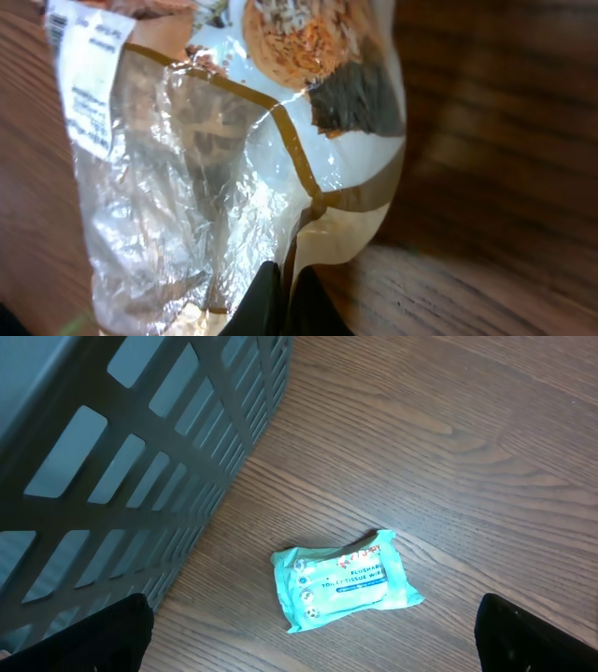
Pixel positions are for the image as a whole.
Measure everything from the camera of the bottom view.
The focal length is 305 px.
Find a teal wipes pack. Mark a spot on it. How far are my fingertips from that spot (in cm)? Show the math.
Where the fingertips would meet: at (297, 611), depth: about 9.5 cm
Teal wipes pack: at (345, 580), depth: about 27.3 cm
Forward = object depth - fingertip depth = 27.3 - 9.5 = 17.8 cm
Right of the fingertips: about 4.1 cm
Down from the fingertips: about 3.5 cm
Distance = sqrt(forward^2 + right^2 + down^2) = sqrt(17.8^2 + 4.1^2 + 3.5^2) = 18.6 cm
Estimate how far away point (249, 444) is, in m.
0.287
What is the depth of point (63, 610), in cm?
13.1
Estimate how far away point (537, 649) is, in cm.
6.5
